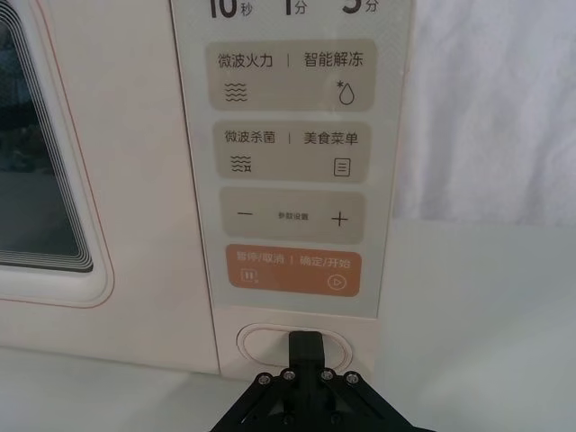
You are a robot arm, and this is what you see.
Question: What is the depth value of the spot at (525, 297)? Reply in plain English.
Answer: The camera sees the spot at (525, 297) at a depth of 25.0cm.

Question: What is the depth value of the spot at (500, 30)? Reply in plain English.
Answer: The camera sees the spot at (500, 30) at a depth of 38.1cm.

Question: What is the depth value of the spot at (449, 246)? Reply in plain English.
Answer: The camera sees the spot at (449, 246) at a depth of 31.1cm.

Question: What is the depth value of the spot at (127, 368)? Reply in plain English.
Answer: The camera sees the spot at (127, 368) at a depth of 19.7cm.

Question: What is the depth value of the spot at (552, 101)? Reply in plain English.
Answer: The camera sees the spot at (552, 101) at a depth of 40.1cm.

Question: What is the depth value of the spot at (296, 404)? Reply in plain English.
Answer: The camera sees the spot at (296, 404) at a depth of 12.9cm.

